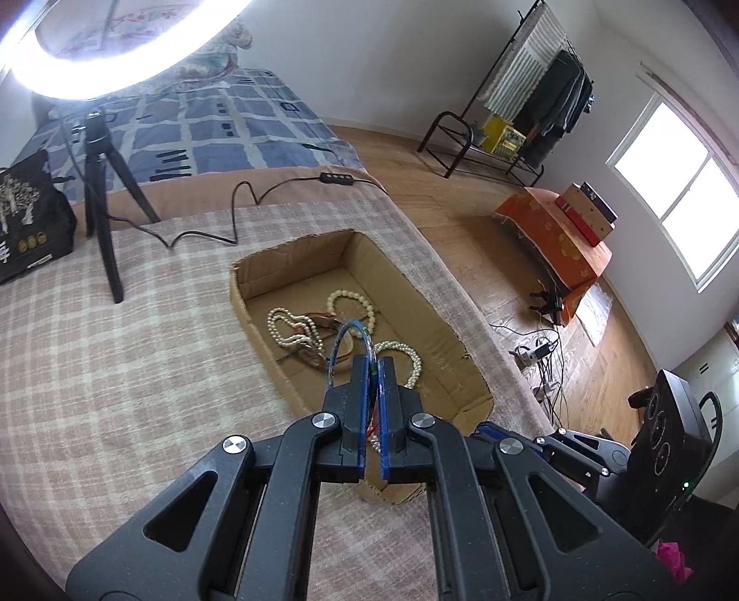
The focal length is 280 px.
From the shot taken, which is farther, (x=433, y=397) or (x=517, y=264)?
(x=517, y=264)

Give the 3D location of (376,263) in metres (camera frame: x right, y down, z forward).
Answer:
(0.008, -0.034, 0.340)

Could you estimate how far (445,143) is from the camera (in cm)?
205.3

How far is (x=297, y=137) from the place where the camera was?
24.43 inches

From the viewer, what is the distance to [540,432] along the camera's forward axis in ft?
1.11

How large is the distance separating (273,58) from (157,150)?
106.8 centimetres

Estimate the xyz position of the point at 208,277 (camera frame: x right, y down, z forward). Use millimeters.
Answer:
(-186, -17, 290)

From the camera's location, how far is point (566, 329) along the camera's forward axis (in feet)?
4.04

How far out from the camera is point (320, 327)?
0.992 ft

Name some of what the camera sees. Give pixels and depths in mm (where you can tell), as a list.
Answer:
- black tripod [99,194]
- thin blue hoop bangle [344,340]
- black bag [27,217]
- shallow cardboard box [295,249]: 299 mm
- pearl bracelet [353,300]

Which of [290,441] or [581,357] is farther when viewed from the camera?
[581,357]

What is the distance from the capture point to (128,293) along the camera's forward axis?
232 mm

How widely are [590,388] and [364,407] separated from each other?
1.52 meters

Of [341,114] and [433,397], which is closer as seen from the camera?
[433,397]

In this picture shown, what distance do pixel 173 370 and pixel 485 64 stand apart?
2.48 m

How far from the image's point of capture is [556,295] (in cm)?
109.6

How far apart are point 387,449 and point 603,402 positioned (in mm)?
1631

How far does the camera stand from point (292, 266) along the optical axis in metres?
0.31
